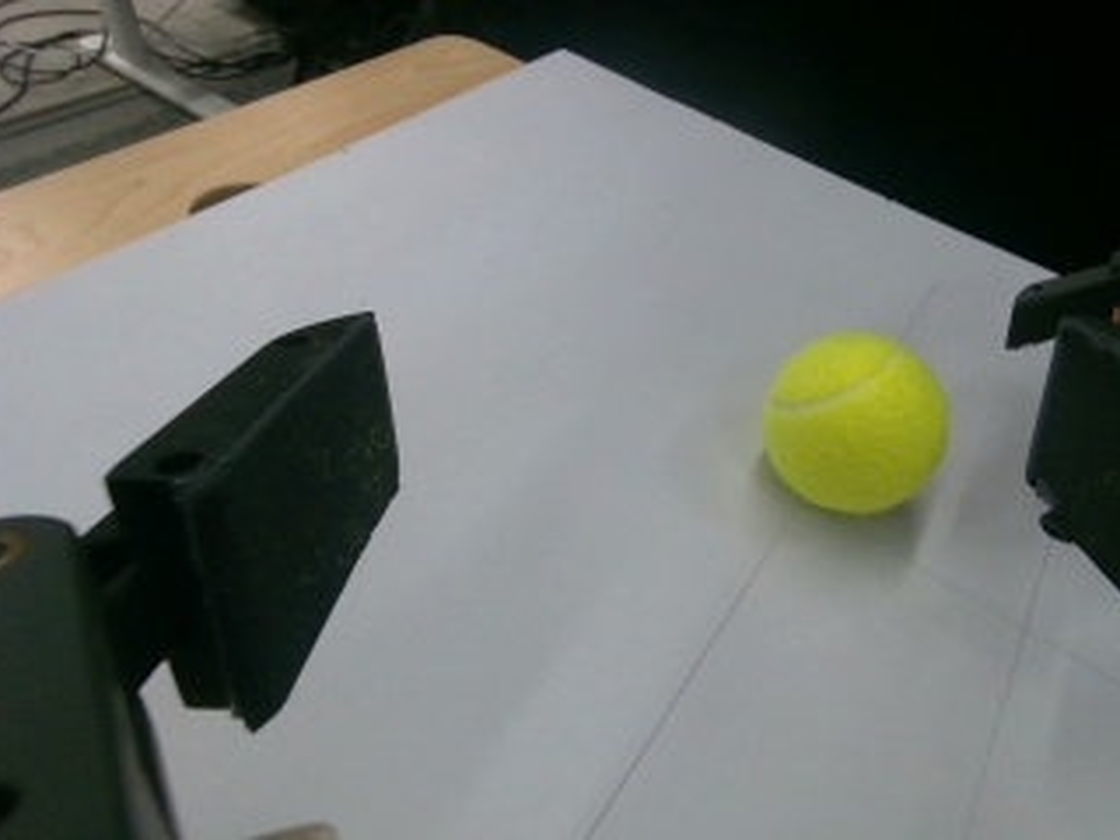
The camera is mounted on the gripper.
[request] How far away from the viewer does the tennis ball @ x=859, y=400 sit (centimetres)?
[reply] The depth of the tennis ball @ x=859, y=400 is 25.4 centimetres.
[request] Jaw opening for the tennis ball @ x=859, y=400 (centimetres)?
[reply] The estimated width of the tennis ball @ x=859, y=400 is 6.3 centimetres.
